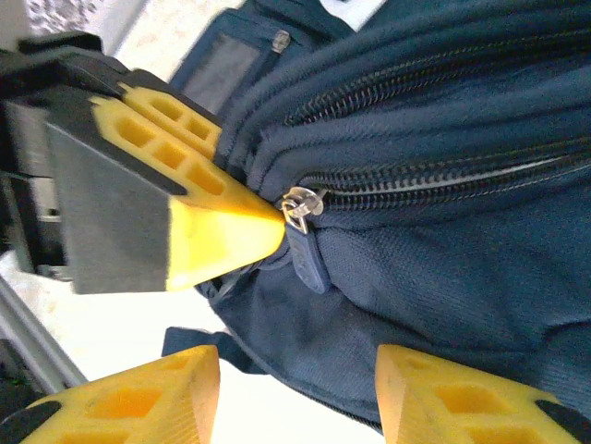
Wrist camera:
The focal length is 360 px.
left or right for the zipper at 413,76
right

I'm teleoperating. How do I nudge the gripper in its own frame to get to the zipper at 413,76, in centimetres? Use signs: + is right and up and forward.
(2.8, 6.7, 2.5)

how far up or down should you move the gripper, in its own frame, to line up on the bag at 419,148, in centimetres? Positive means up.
5.3

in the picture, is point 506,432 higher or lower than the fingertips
Lower.

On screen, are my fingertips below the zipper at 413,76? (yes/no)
Yes.

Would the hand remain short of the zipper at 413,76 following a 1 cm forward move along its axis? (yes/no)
Yes.

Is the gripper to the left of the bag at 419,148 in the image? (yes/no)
Yes.

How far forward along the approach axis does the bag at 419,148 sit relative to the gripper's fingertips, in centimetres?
1.0

